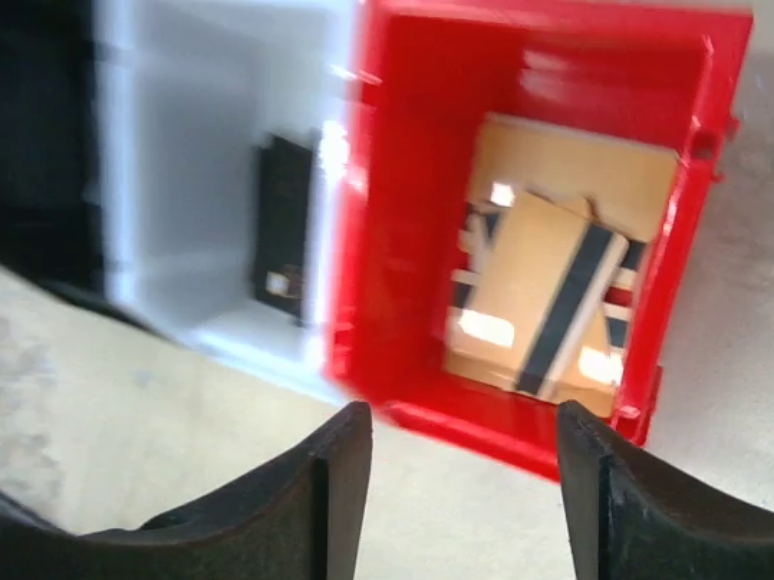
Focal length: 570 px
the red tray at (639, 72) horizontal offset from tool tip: Right by 61 mm
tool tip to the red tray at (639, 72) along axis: 115 mm
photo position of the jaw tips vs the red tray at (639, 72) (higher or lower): Lower
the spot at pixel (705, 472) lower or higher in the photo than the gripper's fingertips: Lower
